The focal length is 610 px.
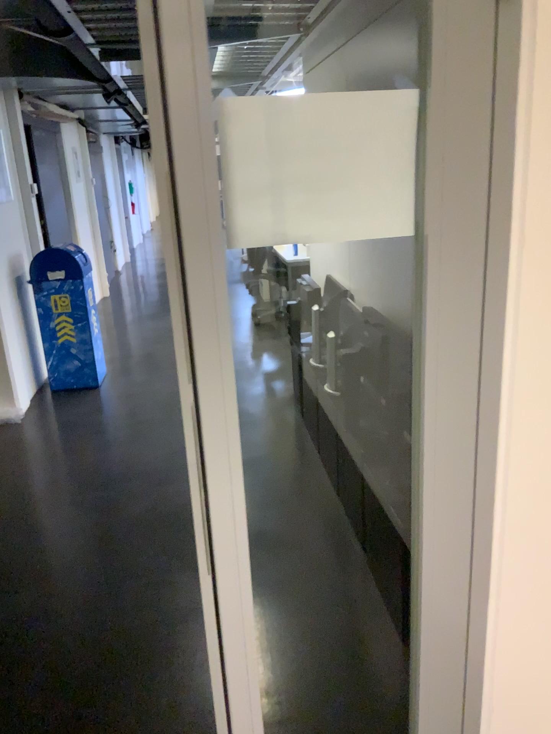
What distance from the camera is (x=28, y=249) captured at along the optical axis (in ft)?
15.3

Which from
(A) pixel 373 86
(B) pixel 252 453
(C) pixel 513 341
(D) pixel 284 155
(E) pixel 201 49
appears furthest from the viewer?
(B) pixel 252 453

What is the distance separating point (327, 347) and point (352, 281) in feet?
1.55

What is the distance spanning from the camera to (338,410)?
3025 millimetres

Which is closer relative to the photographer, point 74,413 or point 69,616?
point 69,616

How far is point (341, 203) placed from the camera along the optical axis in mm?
950

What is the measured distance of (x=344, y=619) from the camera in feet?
7.19

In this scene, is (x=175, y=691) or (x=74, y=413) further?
(x=74, y=413)

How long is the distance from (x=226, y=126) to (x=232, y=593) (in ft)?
2.50

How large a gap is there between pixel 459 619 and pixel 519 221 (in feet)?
2.42

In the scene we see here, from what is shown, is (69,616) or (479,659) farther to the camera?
(69,616)

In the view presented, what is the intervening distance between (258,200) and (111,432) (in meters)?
3.18

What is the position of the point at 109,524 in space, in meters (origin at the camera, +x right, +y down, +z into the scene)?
(-0.77, 0.77, 2.85)

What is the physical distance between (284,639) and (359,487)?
856mm

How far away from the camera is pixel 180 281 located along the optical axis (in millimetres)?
915

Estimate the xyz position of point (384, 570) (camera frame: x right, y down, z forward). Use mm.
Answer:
(428, 822, 2385)

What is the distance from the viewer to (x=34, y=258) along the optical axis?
14.9 feet

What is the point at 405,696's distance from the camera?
1889 mm

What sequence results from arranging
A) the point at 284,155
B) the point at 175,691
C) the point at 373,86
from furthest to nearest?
the point at 373,86 → the point at 175,691 → the point at 284,155

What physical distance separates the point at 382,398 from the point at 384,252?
658 millimetres

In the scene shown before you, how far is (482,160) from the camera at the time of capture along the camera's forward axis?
91 centimetres

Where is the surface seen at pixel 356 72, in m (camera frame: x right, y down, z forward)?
(0.37, -1.31, 2.80)

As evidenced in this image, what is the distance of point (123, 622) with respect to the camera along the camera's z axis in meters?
2.23
